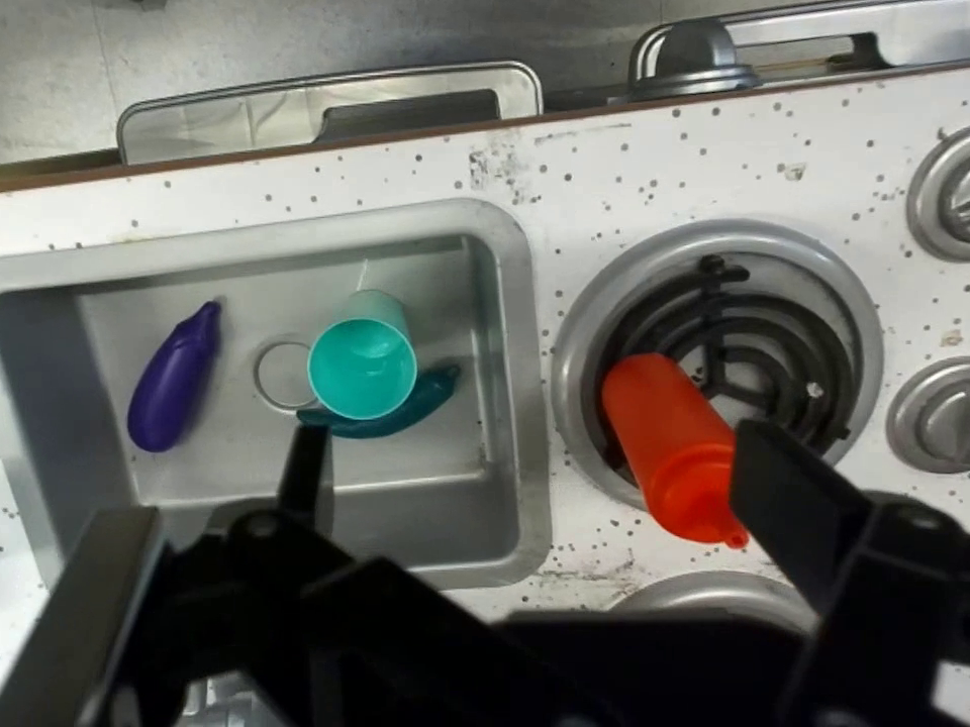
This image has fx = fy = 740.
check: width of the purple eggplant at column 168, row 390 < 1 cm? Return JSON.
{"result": false}

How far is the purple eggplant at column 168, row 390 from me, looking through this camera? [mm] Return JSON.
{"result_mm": 391}

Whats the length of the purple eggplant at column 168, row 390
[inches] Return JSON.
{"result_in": 3.5}

